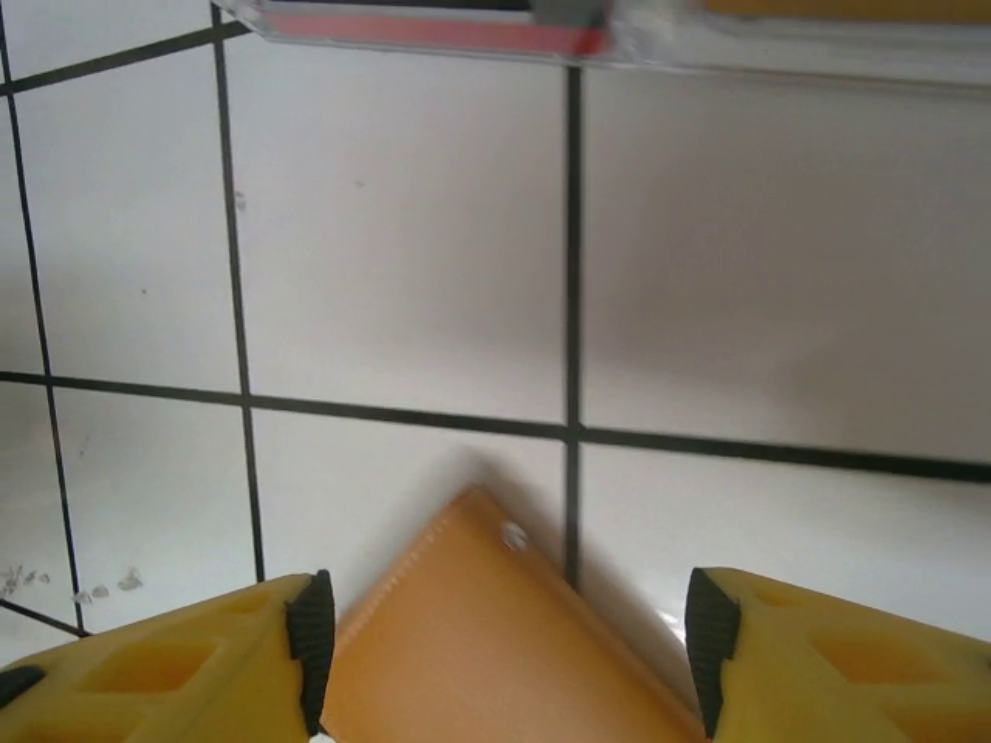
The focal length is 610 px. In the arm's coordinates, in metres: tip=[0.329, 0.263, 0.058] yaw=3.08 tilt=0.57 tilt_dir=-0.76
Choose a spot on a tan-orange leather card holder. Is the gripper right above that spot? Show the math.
Tan-orange leather card holder: at (469, 646)
Where the gripper would land: (601, 512)
Error right in the picture: about -0.027 m
Error up in the picture: about -0.031 m
Picture right, in the arm's axes = (cos(yaw), sin(yaw)) = (cos(3.08), sin(3.08)) = (-0.998, 0.062)
Picture up, in the arm's axes = (-sin(yaw), cos(yaw)) = (-0.062, -0.998)
Move = error right * picture right + error up * picture up = -0.027 * (-0.998, 0.062) + (-0.031) * (-0.062, -0.998) = (0.029, 0.029) m
Target = tip + move = (0.329, 0.263) + (0.029, 0.029) = (0.358, 0.292) m
Length of the move = sqrt(0.029^2 + 0.029^2) = 0.041 m
Lined up (within 0.02 m)? 0.041 >= 0.02, so no
